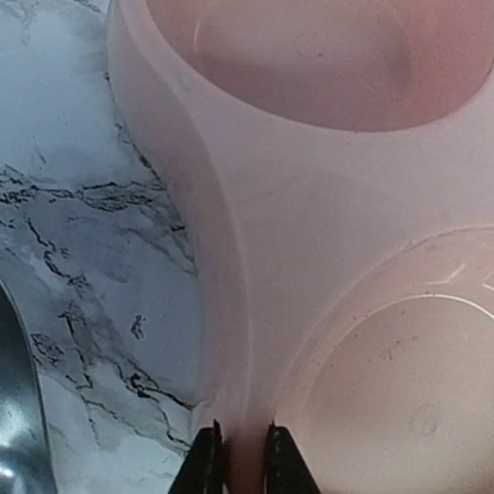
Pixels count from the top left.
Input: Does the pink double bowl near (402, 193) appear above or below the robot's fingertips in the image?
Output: In the image, the pink double bowl near (402, 193) is above the robot's fingertips.
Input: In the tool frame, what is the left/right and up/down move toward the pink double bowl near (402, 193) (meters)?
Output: It's 0.039 meters right and 0.051 meters up in the gripper's frame.
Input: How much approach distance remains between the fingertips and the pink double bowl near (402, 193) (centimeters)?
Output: Around 3.2 centimeters forward.
